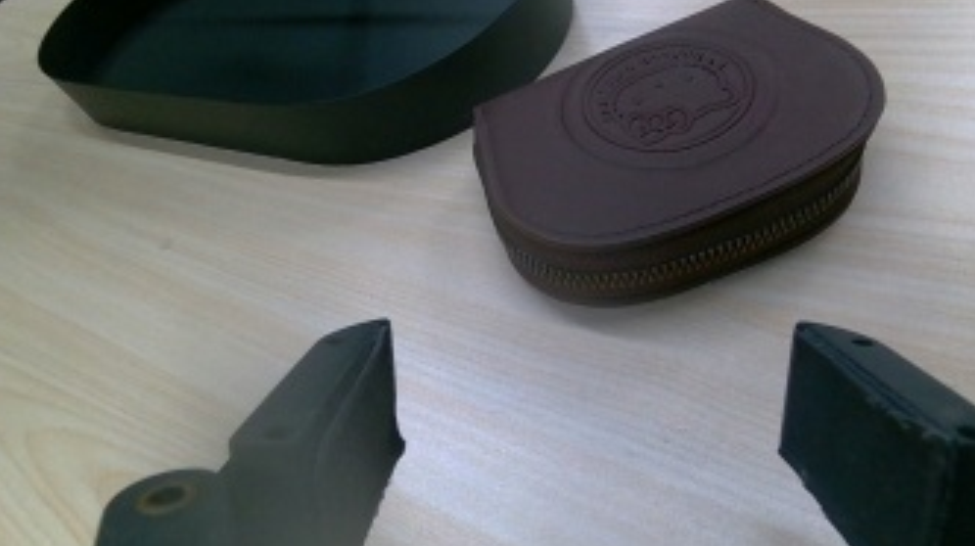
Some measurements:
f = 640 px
Cutting the print down the middle and keeping only the left piece, would you still have most of the brown pouch?
No
Pushing the brown pouch rightward: does that bring it nearer the image centre?
No
